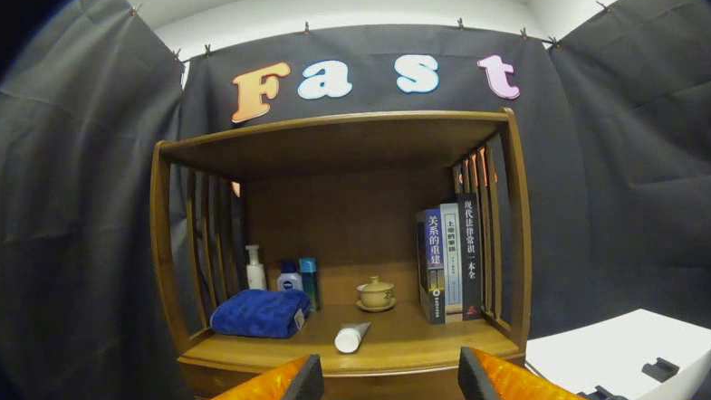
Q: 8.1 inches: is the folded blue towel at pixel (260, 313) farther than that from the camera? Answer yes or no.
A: Yes
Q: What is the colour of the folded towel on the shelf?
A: Blue
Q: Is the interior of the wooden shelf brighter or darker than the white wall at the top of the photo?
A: Darker
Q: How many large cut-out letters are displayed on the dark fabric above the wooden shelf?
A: Four letters
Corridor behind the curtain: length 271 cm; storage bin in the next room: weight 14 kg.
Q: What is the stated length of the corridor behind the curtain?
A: 271 cm
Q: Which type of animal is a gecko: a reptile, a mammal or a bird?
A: A reptile
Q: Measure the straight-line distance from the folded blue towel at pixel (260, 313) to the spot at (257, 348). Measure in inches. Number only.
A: 3.3
